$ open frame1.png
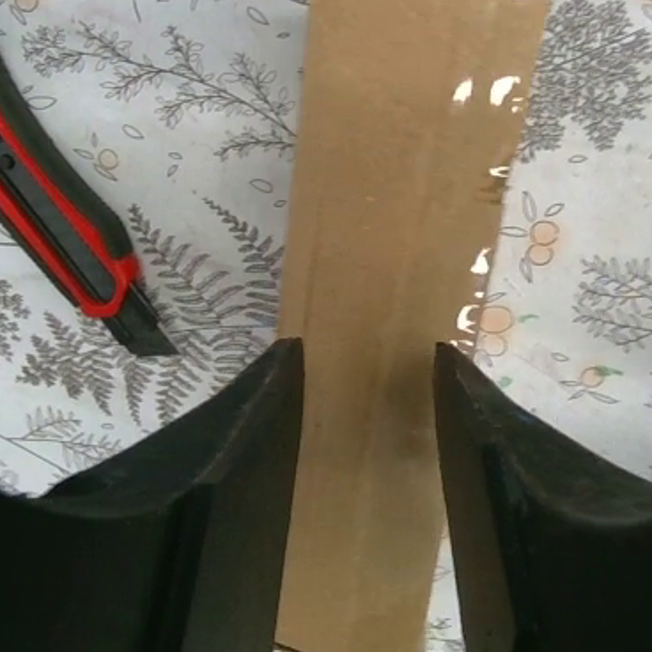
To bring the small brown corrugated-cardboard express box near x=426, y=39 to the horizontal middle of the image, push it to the left.
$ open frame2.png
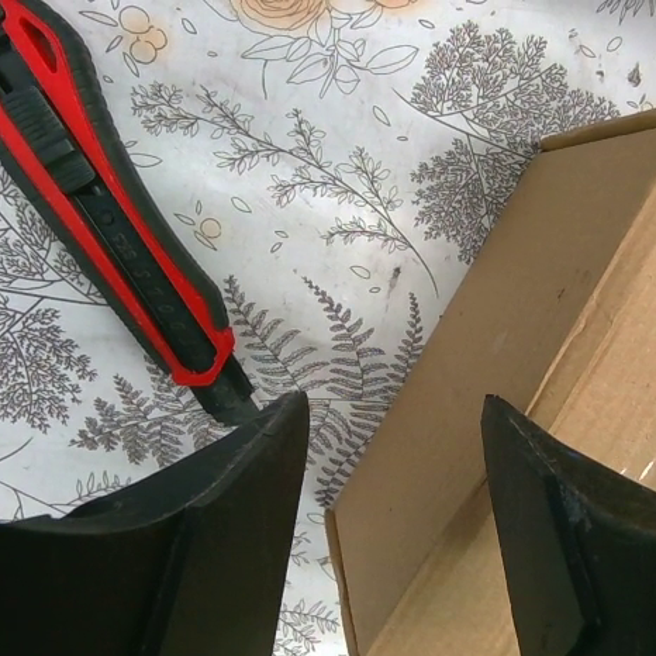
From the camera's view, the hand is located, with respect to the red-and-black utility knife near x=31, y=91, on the right.
